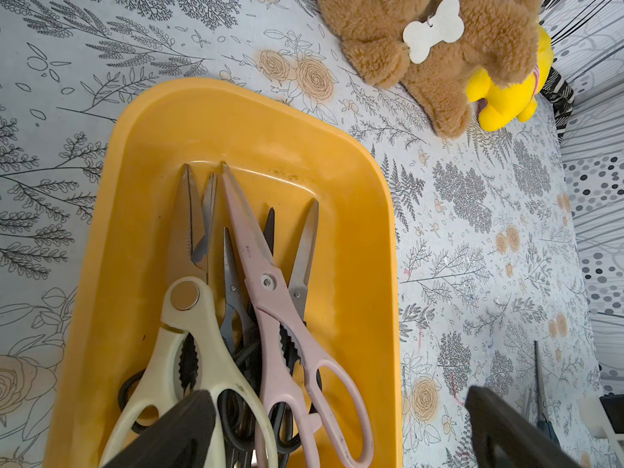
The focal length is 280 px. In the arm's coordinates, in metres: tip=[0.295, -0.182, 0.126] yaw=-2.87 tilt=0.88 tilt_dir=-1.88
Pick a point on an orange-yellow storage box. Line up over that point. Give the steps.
Orange-yellow storage box: at (340, 294)
Spot straight below the gripper: (252, 362)
Error right in the image ≈ 0.075 m
Error up in the image ≈ 0.042 m
Image right, in the arm's axes = (cos(yaw), sin(yaw)) = (cos(-2.87), sin(-2.87)) = (-0.963, -0.268)
Image up, in the arm's axes = (-sin(yaw), cos(yaw)) = (0.268, -0.963)
Move = error right * image right + error up * image up = 0.075 * (-0.963, -0.268) + 0.042 * (0.268, -0.963) = (-0.061, -0.061) m
New position = tip + move = (0.295, -0.182) + (-0.061, -0.061) = (0.234, -0.243) m
Length of the move = sqrt((-0.061)^2 + (-0.061)^2) = 0.086 m
Lined up to begin with (within 0.02 m)? 0.086 >= 0.02, so no
